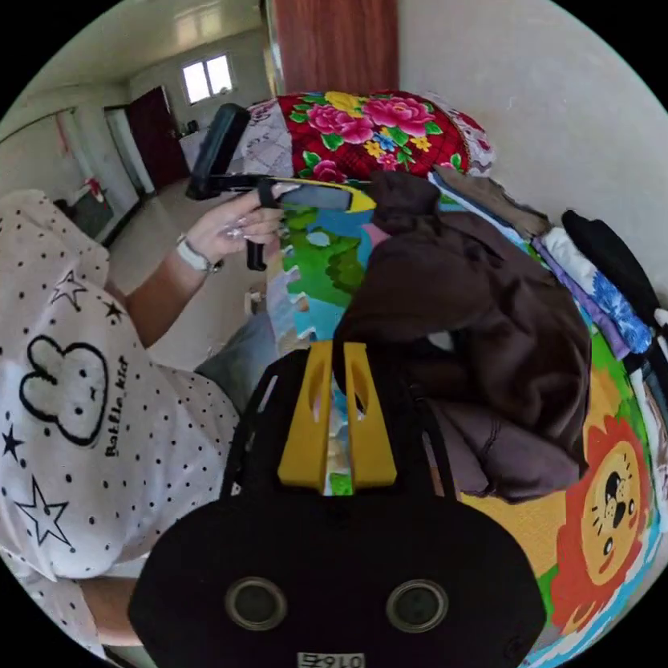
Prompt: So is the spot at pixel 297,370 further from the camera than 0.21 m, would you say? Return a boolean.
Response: false

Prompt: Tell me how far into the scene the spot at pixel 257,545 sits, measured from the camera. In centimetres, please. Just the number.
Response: 3.6

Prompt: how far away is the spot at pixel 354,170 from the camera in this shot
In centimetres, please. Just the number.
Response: 73.6

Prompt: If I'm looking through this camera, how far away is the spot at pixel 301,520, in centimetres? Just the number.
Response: 4.2

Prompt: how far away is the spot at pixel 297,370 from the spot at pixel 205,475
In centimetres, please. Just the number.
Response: 38.3

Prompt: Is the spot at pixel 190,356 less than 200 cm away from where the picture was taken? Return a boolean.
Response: true

